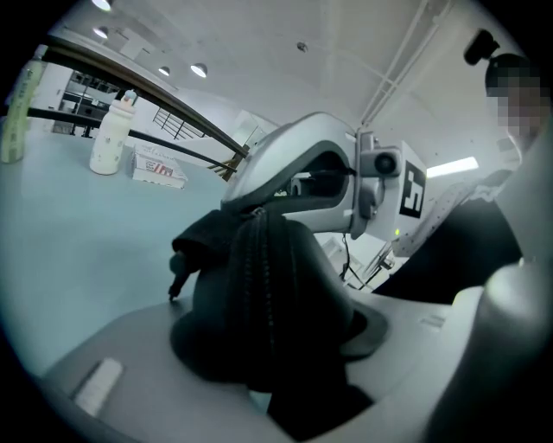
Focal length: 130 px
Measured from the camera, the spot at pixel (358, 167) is 9.9 cm away.
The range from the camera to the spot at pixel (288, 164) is 7.0 cm.
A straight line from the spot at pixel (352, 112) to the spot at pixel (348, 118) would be 24.6 cm long.
